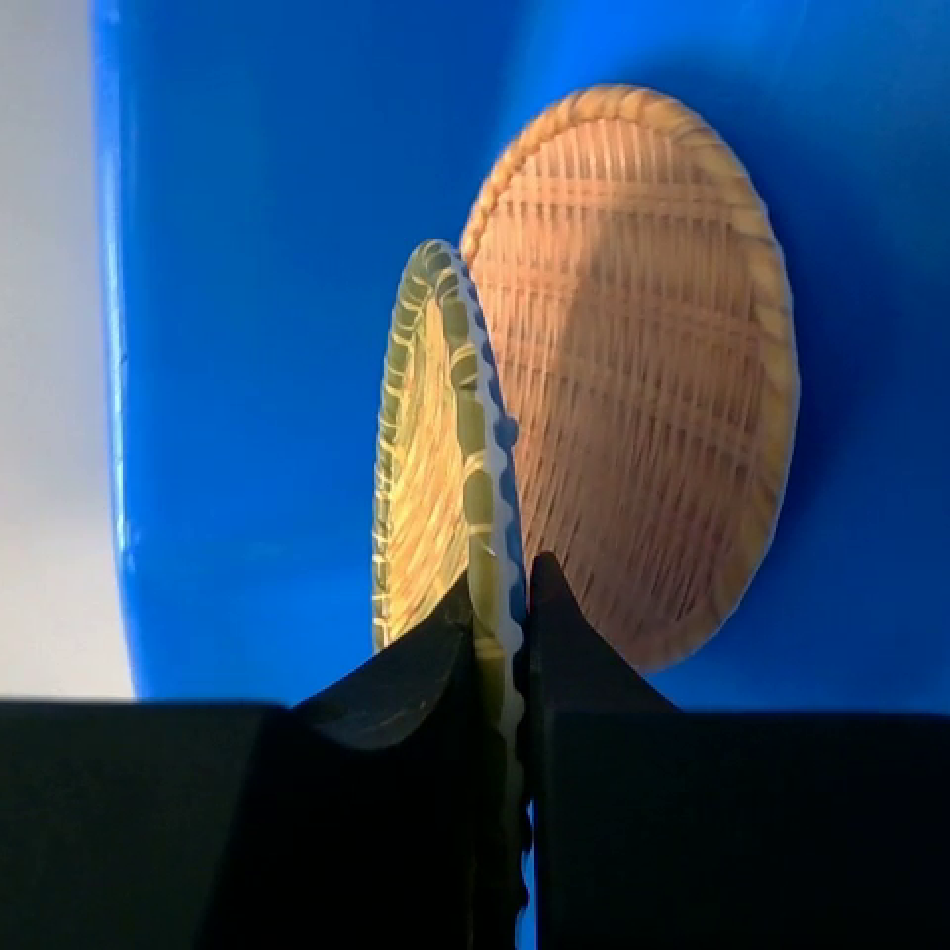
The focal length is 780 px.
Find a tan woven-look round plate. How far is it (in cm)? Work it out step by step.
Position in the image: (620, 248)
Opposite edges: (586, 92), (704, 639)
Size in the image = sqrt((704 - 586)^2 + (639 - 92)^2) = 560 px
True size: about 15.3 cm
Depth = focal length * true size / size in the image = 780 * 15.3 / 560 = 21.3 cm
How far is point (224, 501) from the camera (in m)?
0.345
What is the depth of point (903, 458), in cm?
17.1
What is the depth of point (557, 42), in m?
0.264
